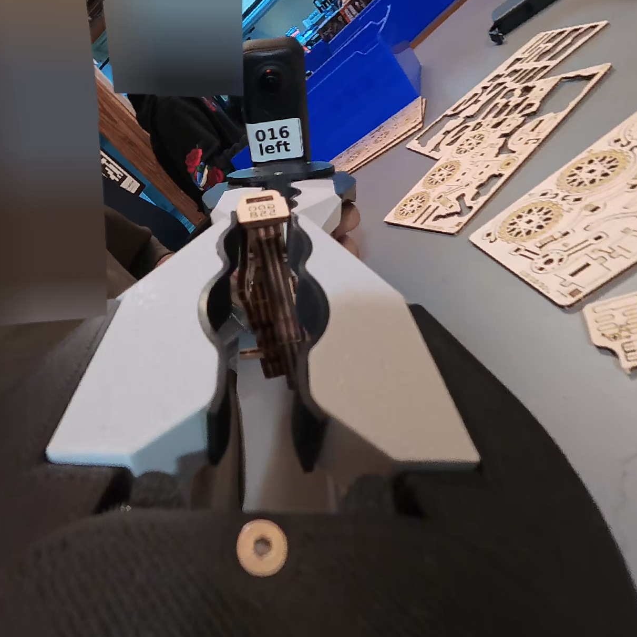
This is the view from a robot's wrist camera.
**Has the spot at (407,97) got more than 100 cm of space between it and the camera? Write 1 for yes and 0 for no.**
0

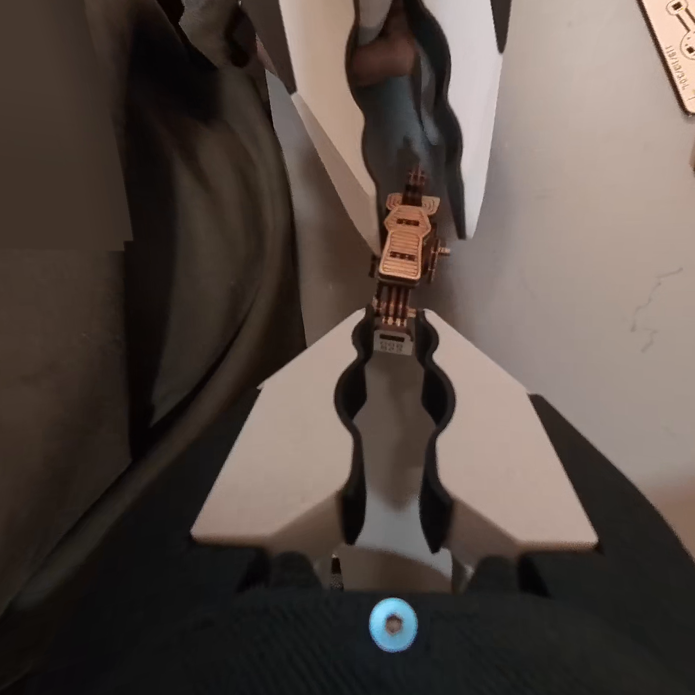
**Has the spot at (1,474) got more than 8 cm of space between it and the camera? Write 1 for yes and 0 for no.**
1

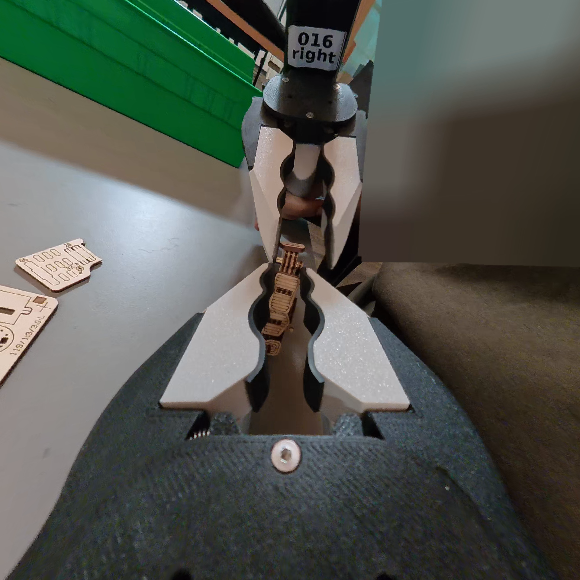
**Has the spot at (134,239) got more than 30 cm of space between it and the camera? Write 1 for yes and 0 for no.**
0

